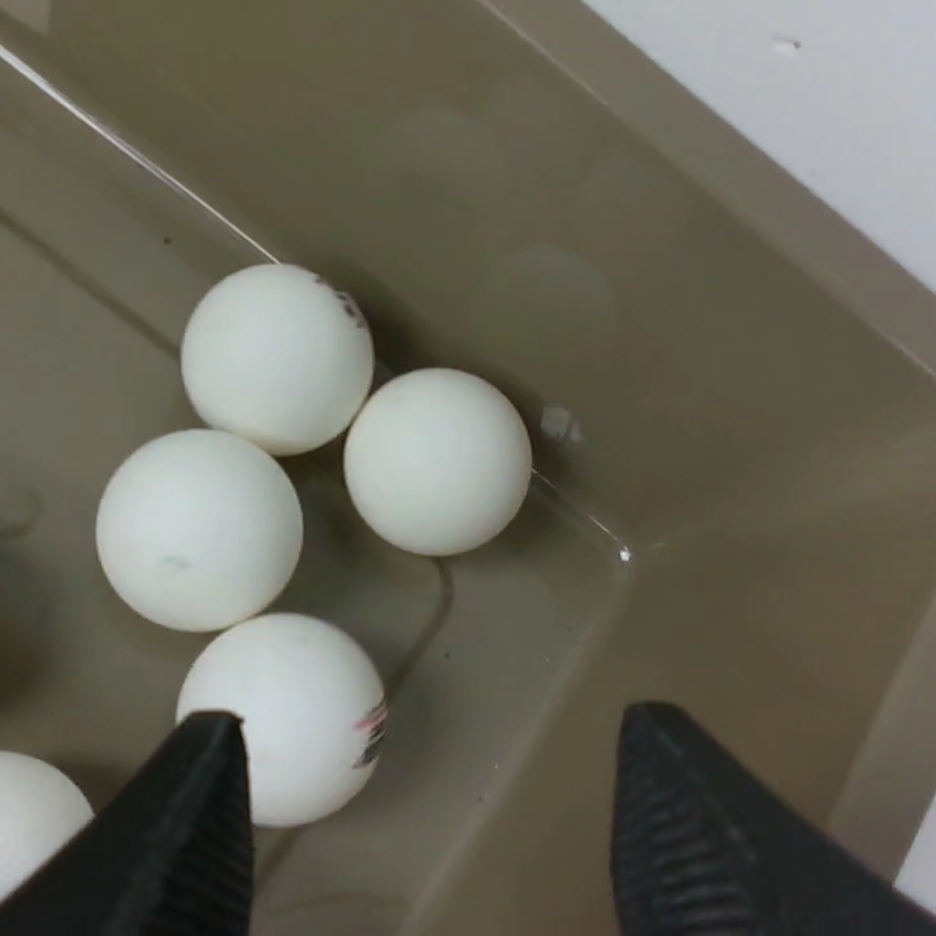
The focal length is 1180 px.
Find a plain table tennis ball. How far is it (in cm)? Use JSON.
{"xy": [276, 342], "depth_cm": 23.0}
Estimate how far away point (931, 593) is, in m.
0.200
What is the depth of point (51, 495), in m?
0.246
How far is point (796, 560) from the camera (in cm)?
23.7
